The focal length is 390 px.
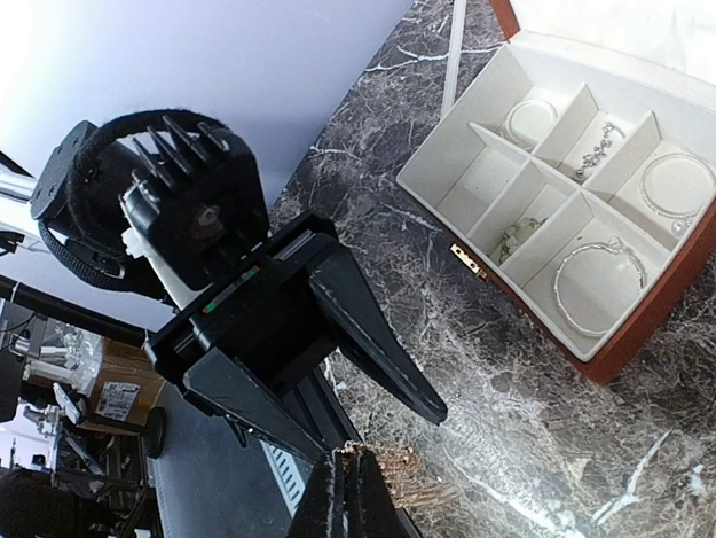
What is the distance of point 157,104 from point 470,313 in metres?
0.548

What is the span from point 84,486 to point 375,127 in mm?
3470

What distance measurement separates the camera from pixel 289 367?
184 millimetres

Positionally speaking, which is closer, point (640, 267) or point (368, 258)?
point (640, 267)

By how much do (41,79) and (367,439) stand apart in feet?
2.183

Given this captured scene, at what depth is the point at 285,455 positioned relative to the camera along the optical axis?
393 mm

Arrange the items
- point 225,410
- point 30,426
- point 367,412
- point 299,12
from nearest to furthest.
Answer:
point 225,410
point 367,412
point 299,12
point 30,426

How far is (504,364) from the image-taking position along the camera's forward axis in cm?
26.8

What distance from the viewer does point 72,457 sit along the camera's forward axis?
2600 millimetres

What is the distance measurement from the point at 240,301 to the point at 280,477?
322 millimetres

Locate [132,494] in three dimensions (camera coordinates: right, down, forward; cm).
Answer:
(-191.1, 193.7, 258.6)

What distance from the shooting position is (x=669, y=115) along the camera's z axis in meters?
0.190

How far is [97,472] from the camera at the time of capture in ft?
8.546

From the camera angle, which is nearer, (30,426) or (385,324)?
(385,324)

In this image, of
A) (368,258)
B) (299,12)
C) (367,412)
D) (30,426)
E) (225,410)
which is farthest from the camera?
(30,426)

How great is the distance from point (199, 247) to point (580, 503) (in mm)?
253

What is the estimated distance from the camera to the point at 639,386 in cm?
19.2

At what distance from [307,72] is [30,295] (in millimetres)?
637

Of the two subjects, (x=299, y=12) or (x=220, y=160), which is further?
(x=299, y=12)

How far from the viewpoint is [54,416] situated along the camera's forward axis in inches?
95.90

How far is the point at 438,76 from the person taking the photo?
44.9 cm

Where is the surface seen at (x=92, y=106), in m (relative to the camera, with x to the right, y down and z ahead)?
(-0.412, -0.254, 0.478)

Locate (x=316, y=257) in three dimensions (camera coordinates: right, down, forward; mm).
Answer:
(-17, -5, 160)
